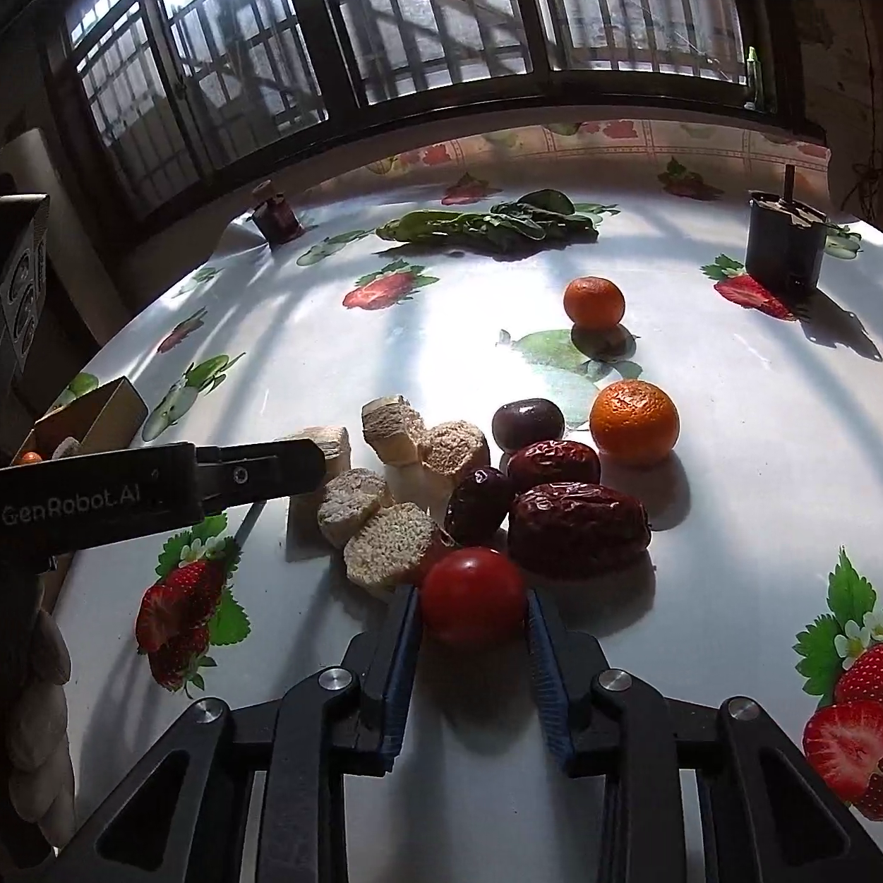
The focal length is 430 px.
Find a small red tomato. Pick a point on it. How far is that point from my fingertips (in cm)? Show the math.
Where the fingertips would meet: at (472, 603), depth ≈ 12.9 cm
Small red tomato: at (473, 596), depth ≈ 10.4 cm
Ahead = object depth - fingertip depth = 10.4 - 12.9 = -2.5 cm
Right of the fingertips ≈ 0.0 cm
Down from the fingertips ≈ -0.9 cm
Straight-line distance = √(ahead² + right² + down²) = √((-2.5)² + 0.0² + (-0.9)²) = 2.7 cm
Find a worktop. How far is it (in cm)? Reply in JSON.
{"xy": [758, 434], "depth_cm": 14.7}
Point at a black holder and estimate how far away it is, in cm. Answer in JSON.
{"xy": [783, 240], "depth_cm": 18.4}
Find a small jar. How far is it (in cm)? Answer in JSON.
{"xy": [276, 212], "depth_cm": 48.0}
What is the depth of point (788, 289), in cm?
20.2
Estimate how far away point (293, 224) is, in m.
0.512
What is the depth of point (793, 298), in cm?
20.4
